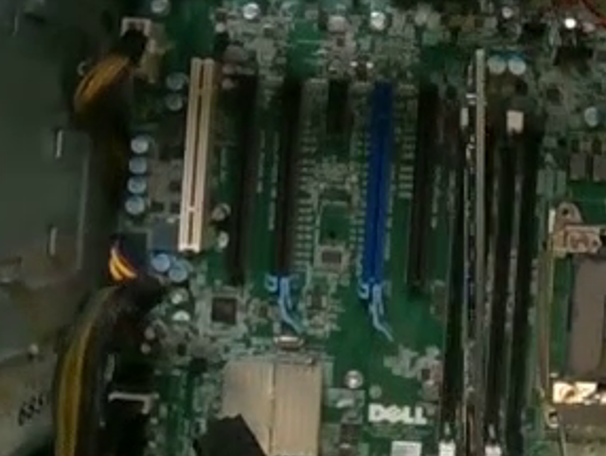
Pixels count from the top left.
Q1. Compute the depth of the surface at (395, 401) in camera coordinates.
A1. 388 millimeters

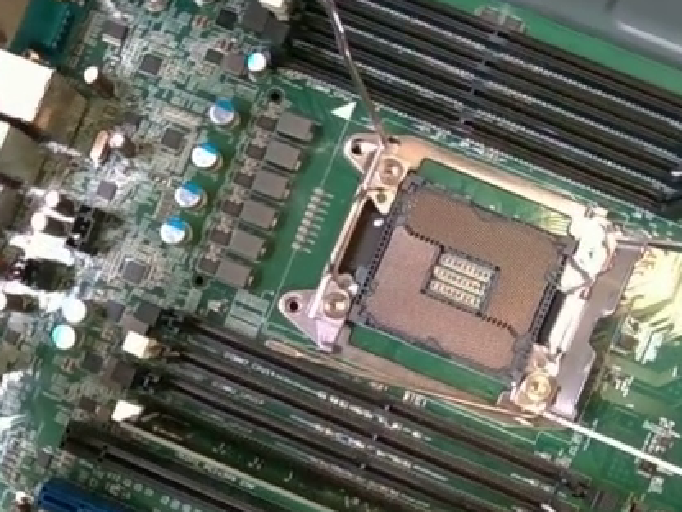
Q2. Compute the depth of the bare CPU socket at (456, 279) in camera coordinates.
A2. 215 millimeters

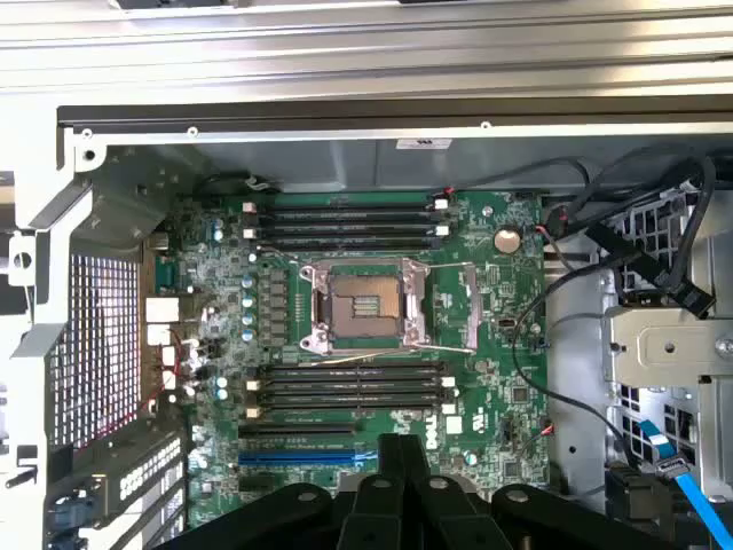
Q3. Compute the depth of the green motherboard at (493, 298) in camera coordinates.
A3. 359 millimeters

